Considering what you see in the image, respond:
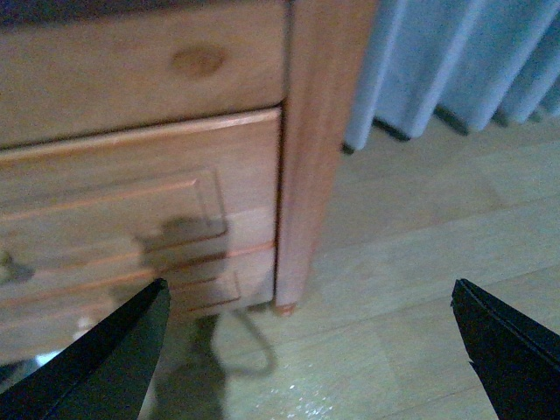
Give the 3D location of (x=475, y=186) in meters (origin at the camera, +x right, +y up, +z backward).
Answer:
(0.384, 0.054, -0.680)

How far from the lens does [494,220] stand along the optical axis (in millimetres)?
641

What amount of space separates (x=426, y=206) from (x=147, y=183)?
0.575m

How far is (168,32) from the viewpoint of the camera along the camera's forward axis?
13.6 cm

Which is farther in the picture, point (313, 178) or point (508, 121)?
point (508, 121)

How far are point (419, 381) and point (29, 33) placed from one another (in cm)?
55.4

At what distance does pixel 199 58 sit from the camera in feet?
0.487

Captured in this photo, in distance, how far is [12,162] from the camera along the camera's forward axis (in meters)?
0.164

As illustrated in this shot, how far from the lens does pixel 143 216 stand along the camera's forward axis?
22.2 cm

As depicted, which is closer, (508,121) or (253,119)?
(253,119)

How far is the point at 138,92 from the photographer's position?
15.4 cm

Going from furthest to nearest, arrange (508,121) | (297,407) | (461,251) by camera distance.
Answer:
(508,121) > (461,251) > (297,407)

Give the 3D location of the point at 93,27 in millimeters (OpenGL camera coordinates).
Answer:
(-69, 69, -127)

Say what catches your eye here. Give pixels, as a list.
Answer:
- dark cable (266,348)

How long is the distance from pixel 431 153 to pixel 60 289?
2.265 ft

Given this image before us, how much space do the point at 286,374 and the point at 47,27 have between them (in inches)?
18.87

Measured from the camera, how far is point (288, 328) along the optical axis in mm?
525

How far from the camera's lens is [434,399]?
0.477 m
